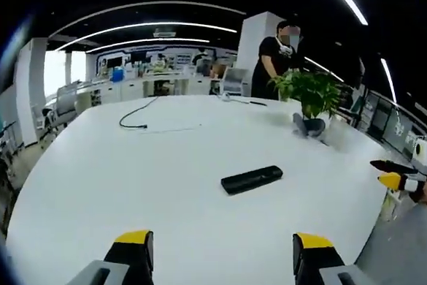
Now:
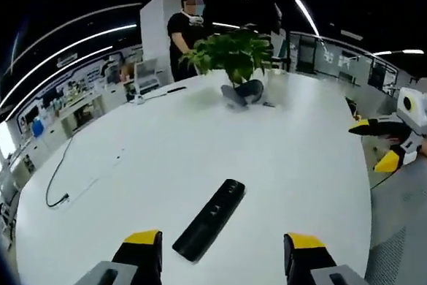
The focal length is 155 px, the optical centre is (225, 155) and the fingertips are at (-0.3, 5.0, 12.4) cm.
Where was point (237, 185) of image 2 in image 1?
[279, 172]
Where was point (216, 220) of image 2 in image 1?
[256, 180]
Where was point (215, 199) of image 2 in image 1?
[261, 171]
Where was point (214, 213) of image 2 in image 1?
[257, 177]
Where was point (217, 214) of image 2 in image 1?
[259, 180]
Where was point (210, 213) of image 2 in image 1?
[255, 175]
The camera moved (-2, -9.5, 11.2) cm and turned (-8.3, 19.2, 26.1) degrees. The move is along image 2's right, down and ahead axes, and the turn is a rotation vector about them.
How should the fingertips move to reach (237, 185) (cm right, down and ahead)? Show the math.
Same point in image 1: (279, 172)
Lens distortion: small
Corrected for the turn = (279, 172) rotated by (8.3, -19.2, -26.1) degrees = (224, 137)
Shift in y = 137 − 185 = -48 px
Pixels from centre = 137 − 155 = -18 px
Depth = (focal length × move down − pixels from centre × move ahead) ÷ shift = (155 × (-9.5) − (-18) × 11.2) ÷ (-48) = (-1472.5 − (-201.6)) ÷ (-48) = -1270.9 ÷ (-48) = 26.5 cm
Right of the camera = (x − centre x) × depth ÷ focal length = (237 − 225) × 26.5 ÷ 155 = 2.1 cm
Down from the camera = (y − centre y) × depth ÷ focal length = (185 − 155) × 26.5 ÷ 155 = 5.1 cm
From the fingertips = (right, down, depth) − fingertips = (2.1, 5.1, 26.5) − (-0.3, 5.0, 12.4) = (2.4, 0.1, 14.1) cm
Between the fingers? no
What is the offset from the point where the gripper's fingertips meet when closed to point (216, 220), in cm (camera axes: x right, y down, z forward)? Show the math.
Same point in image 1: (256, 180)
Lens distortion: small
Corrected for the turn = (256, 180) rotated by (8.3, -19.2, -26.1) degrees = (208, 153)
Shift in y = 153 − 220 = -67 px
Pixels from centre = 153 − 155 = -2 px
Depth = (focal length × move down − pixels from centre × move ahead) ÷ shift = (155 × (-9.5) − (-2) × 11.2) ÷ (-67) = (-1472.5 − (-22.4)) ÷ (-67) = -1450.1 ÷ (-67) = 21.6 cm
Right of the camera ≈ -1.4 cm
Down from the camera ≈ 9.6 cm
From the fingertips = (right, down, depth) − fingertips = (-1.4, 9.6, 21.6) − (-0.3, 5.0, 12.4) = (-1.1, 4.6, 9.2) cm
Between the fingers? no
